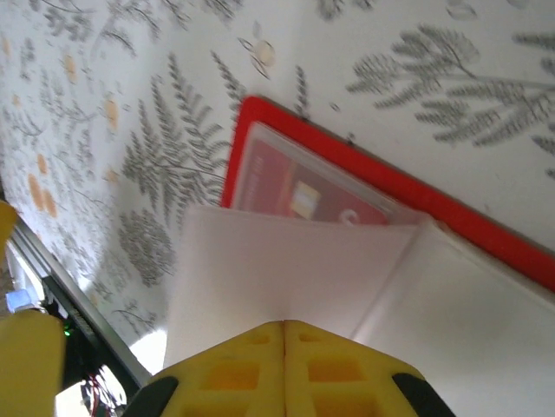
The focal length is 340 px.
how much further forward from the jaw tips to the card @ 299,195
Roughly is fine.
Approx. 0.04 m
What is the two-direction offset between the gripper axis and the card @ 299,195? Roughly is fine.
Right 0.01 m; up 0.03 m
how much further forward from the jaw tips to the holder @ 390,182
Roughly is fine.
Approx. 0.02 m
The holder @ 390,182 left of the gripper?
No
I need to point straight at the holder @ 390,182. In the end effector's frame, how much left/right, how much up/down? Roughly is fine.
Right 0.03 m; up 0.04 m
